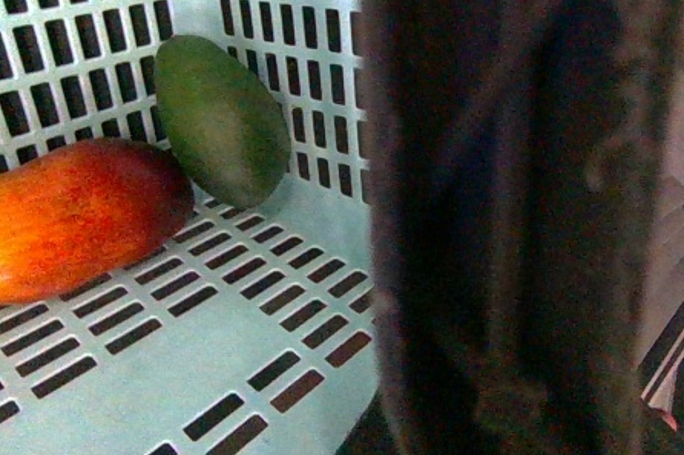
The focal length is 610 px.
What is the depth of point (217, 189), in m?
0.31
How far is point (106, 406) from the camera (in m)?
0.23
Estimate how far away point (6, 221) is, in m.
0.25
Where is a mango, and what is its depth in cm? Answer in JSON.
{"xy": [51, 219], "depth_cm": 25.5}
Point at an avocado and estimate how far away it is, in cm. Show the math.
Pixel: (218, 120)
Endpoints: (155, 59), (279, 183)
Size in the image = √((279 - 155)² + (183 - 59)²) = 175 px
Physical size ≈ 8.7 cm
Depth = focal length · physical size / size in the image = 610 · 8.7 / 175 = 30.3 cm
